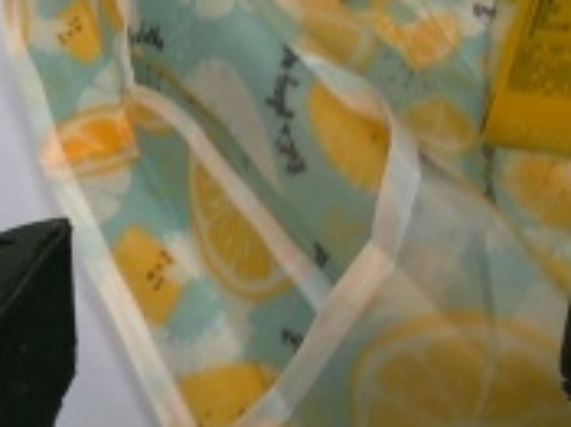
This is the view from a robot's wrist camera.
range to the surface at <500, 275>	0.135 m
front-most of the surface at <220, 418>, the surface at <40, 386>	The surface at <40, 386>
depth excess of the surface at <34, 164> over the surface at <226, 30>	0.047 m
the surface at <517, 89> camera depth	0.197 m
